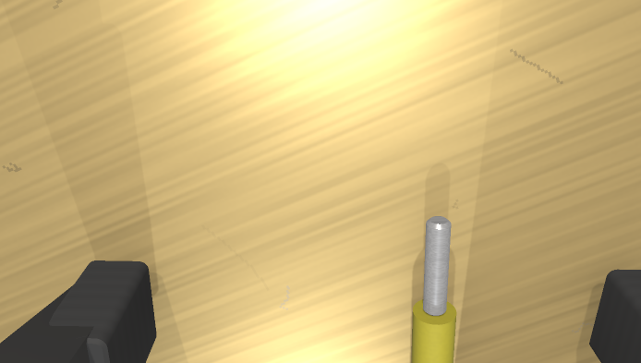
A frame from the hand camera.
Prompt: Where along the depth axis is the point at (x=226, y=60), counting from the camera? [m] Leave out the unit.
Response: 0.083

Prompt: Now determine: the point at (x=310, y=49) or the point at (x=565, y=323), which is farther from the camera?
Response: point at (x=565, y=323)

Prompt: Could you tell me how far apart the point at (x=562, y=166) and the plug at (x=433, y=320) really are? [m] Leave out the unit.
Response: 0.033

Prompt: What's the distance to the plug at (x=433, y=320) from the camera position? [m] Leave out the unit.
Response: 0.096

Prompt: Tell me how far it is between the point at (x=310, y=49) and the point at (x=226, y=60). [m] Leave out the unit.
Response: 0.013

Prompt: Can you estimate how far the point at (x=565, y=323) is from the point at (x=546, y=295)? [m] Leave out the unit.
Response: 0.008

